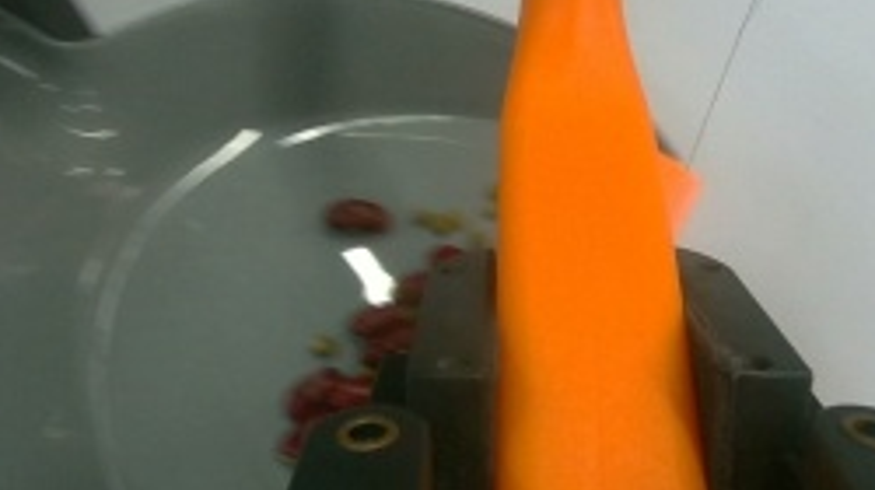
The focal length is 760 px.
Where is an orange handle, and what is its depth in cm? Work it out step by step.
Location: (589, 309)
Opposite edges: (497, 276), (678, 266)
Size in pixels = √((678 − 497)² + (276 − 266)²) = 181 px
Physical size ≈ 2.2 cm
Depth = focal length × physical size / size in pixels = 760 × 2.2 / 181 = 9.2 cm
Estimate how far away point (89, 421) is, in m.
0.178
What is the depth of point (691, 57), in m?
0.256
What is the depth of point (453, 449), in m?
0.078
